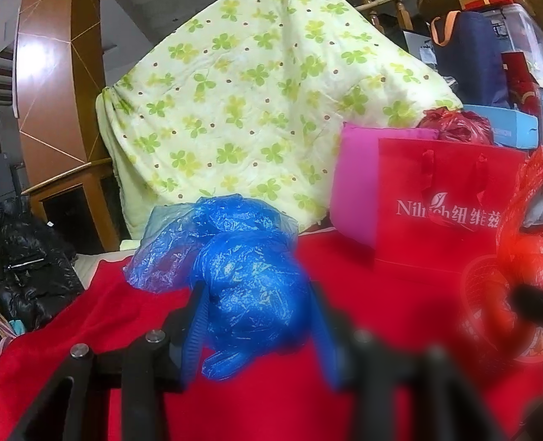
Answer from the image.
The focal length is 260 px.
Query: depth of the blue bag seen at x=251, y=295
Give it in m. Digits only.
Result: 0.102
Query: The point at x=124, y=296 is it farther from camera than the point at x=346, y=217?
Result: no
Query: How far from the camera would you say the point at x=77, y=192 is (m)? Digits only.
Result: 0.837
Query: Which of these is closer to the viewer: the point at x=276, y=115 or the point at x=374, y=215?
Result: point at x=374, y=215
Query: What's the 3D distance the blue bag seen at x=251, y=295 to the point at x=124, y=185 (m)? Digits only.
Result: 1.142
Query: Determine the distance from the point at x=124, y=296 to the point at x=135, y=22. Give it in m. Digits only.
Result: 3.630
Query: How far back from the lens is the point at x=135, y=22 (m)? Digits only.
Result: 2.344
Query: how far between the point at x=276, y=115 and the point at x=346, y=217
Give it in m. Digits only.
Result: 0.567
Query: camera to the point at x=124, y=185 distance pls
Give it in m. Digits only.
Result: 1.021
